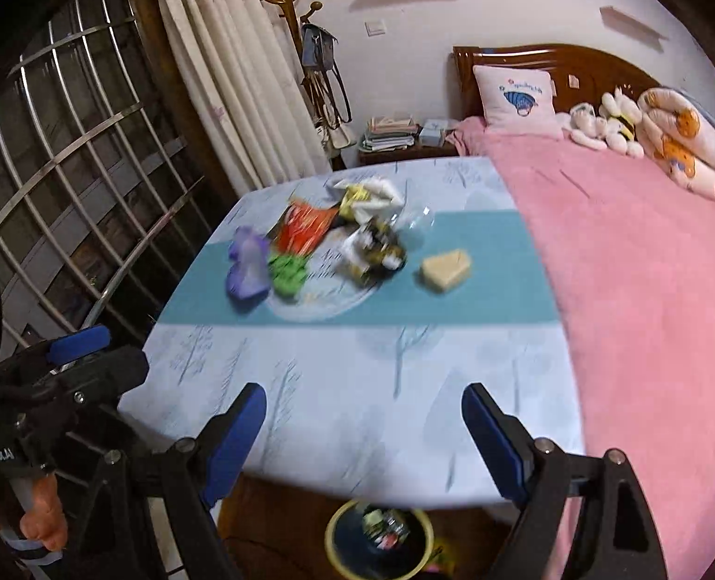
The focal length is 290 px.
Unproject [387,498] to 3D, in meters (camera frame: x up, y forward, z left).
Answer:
(-0.177, 0.194, -0.025)

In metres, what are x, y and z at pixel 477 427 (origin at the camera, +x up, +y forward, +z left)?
(-0.050, 0.089, -0.044)

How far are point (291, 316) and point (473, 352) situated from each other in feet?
0.748

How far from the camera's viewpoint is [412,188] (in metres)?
0.513

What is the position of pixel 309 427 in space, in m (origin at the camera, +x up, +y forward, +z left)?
(-0.136, 0.256, 0.048)

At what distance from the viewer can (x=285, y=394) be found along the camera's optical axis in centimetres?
28.9

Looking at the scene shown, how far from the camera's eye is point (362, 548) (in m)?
0.536

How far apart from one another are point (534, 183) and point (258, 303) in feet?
2.515

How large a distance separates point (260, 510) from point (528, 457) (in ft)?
3.325

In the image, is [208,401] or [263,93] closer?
[208,401]

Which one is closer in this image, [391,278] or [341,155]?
[391,278]

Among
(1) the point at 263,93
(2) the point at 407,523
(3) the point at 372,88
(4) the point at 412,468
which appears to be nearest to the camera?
(4) the point at 412,468

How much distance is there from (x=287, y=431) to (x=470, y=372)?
0.192 metres

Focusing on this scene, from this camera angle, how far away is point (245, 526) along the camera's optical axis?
66.3 cm

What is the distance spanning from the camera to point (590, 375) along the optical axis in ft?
1.013

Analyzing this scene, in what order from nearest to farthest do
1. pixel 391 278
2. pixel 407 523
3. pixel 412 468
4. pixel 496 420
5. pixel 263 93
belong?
pixel 496 420
pixel 412 468
pixel 391 278
pixel 407 523
pixel 263 93

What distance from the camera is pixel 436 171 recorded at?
542 mm

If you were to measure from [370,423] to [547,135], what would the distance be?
128.6 cm

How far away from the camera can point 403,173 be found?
56.8 centimetres

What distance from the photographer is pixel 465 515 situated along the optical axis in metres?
0.566

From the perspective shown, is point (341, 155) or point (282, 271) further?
point (341, 155)

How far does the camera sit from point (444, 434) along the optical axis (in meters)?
0.219

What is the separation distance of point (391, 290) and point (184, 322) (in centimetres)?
35.3
